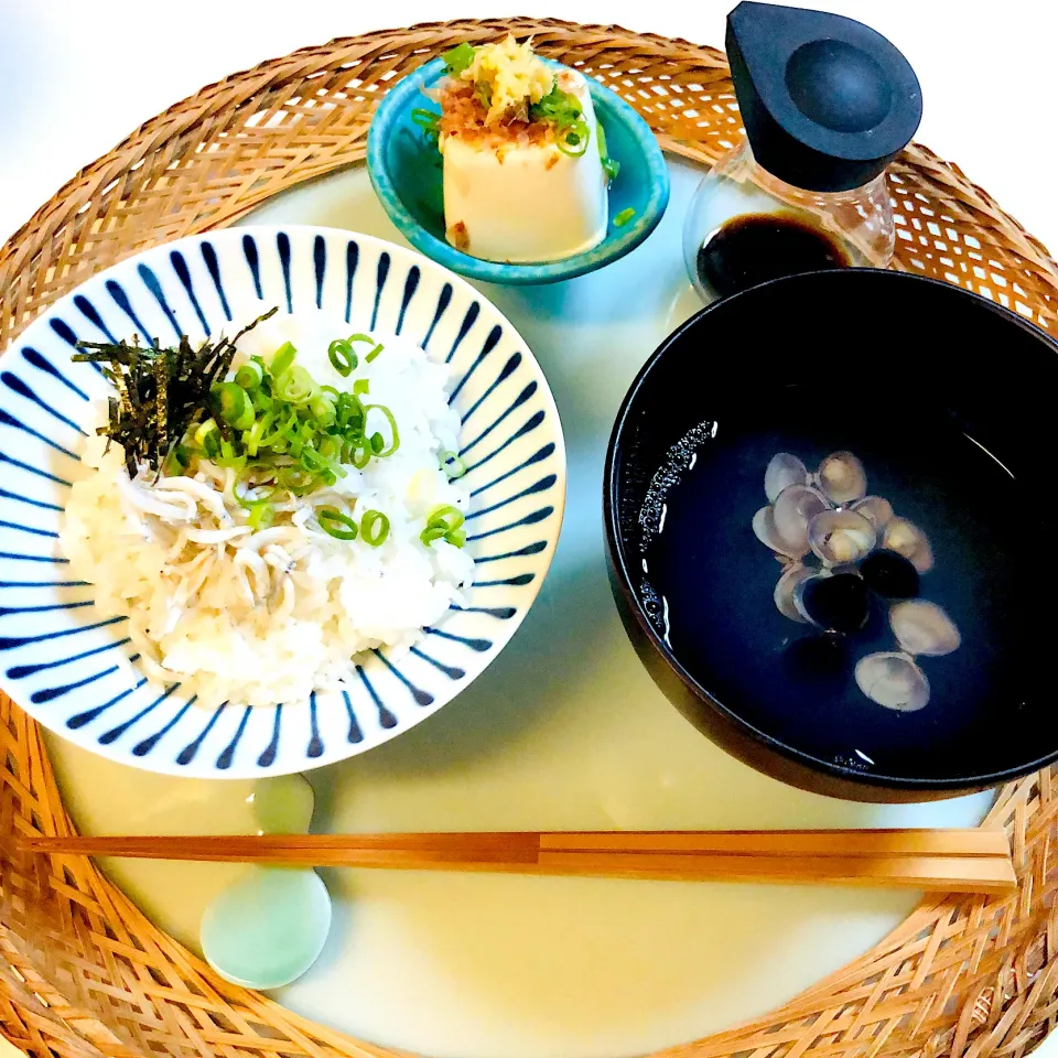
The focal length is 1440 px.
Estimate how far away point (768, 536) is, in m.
0.347
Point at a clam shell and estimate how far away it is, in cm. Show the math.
Location: (893, 681)
Edges: (856, 662), (928, 699)
Apparent span = √((928 - 856)² + (699 - 662)²) = 81 px
Actual span ≈ 1.9 cm
Depth = focal length × actual span / apparent span = 1440 × 1.9 / 81 = 33.8 cm
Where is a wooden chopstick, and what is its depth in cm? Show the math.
Location: (612, 853)
Edges: (25, 845), (1013, 868)
Apparent span = √((1013 - 25)² + (868 - 845)²) = 988 px
Actual span ≈ 22.1 cm
Depth = focal length × actual span / apparent span = 1440 × 22.1 / 988 = 32.2 cm
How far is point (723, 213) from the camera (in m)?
0.394
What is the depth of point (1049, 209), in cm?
51.3
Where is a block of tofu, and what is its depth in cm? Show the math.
Location: (525, 194)
Edges: (445, 212), (604, 176)
Apparent span = √((604 - 445)² + (212 - 176)²) = 163 px
Actual span ≈ 4.4 cm
Depth = focal length × actual span / apparent span = 1440 × 4.4 / 163 = 38.9 cm
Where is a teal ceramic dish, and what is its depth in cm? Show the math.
Location: (424, 200)
Edges: (367, 169), (667, 202)
Apparent span = √((667 - 367)² + (202 - 169)²) = 302 px
Actual span ≈ 8.5 cm
Depth = focal length × actual span / apparent span = 1440 × 8.5 / 302 = 40.5 cm
